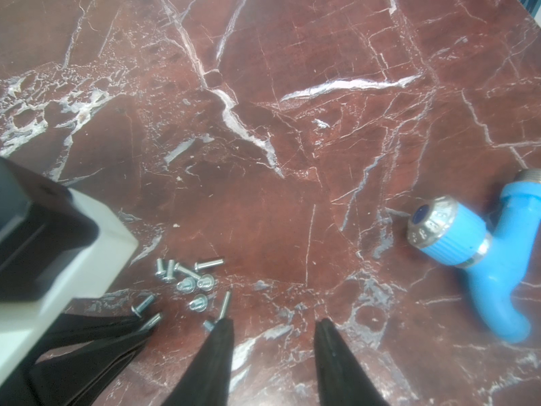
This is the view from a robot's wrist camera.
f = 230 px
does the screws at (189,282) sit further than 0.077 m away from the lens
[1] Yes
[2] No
1
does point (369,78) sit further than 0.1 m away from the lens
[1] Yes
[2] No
1
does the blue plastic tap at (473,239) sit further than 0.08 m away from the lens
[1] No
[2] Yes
2
